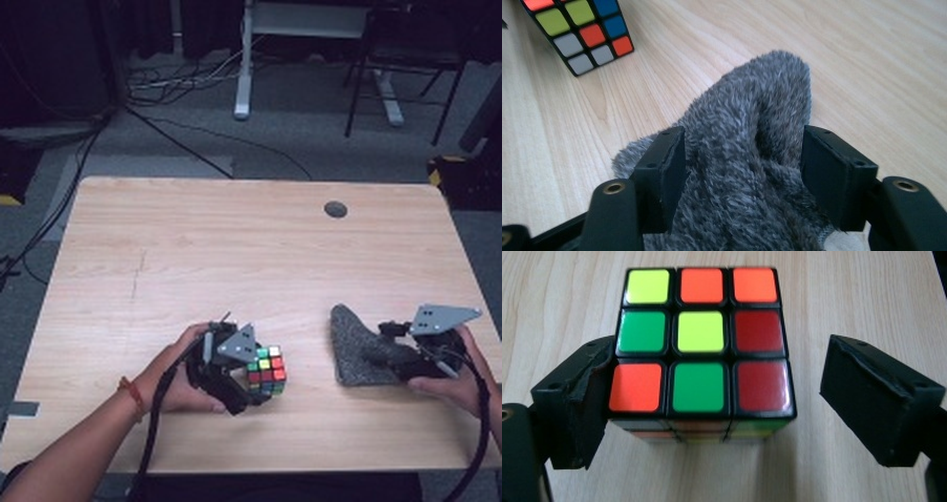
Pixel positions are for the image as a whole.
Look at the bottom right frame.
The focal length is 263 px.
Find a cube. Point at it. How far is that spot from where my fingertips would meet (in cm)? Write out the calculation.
Where the fingertips would meet: at (729, 361), depth ≈ 11.2 cm
Cube: at (703, 344), depth ≈ 7.9 cm
Ahead = object depth - fingertip depth = 7.9 - 11.2 = -3.3 cm
Right of the fingertips ≈ -1.0 cm
Down from the fingertips ≈ -0.6 cm
Total distance = √(ahead² + right² + down²) = √((-3.3)² + (-1.0)² + (-0.6)²) = 3.5 cm
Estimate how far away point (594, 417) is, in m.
0.068
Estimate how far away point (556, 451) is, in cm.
6.1
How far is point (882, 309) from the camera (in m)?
0.154
